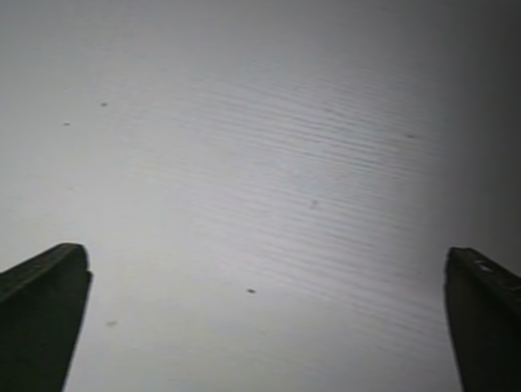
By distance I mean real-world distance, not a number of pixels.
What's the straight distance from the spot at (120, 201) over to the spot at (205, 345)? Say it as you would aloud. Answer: One hundred three millimetres
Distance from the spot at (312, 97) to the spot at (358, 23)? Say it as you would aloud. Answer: Fifty-eight millimetres
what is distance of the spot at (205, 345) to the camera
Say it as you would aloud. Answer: Three hundred eighty-seven millimetres
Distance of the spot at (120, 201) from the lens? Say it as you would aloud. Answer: Four hundred five millimetres
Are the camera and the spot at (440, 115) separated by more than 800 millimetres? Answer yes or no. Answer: No
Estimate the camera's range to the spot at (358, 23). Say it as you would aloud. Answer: Four hundred sixteen millimetres
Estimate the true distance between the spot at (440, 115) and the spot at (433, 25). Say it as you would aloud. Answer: Sixty-one millimetres
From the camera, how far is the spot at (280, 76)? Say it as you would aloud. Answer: Four hundred thirteen millimetres
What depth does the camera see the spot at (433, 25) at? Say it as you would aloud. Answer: Four hundred twelve millimetres
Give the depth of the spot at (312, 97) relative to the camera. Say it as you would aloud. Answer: Four hundred nine millimetres
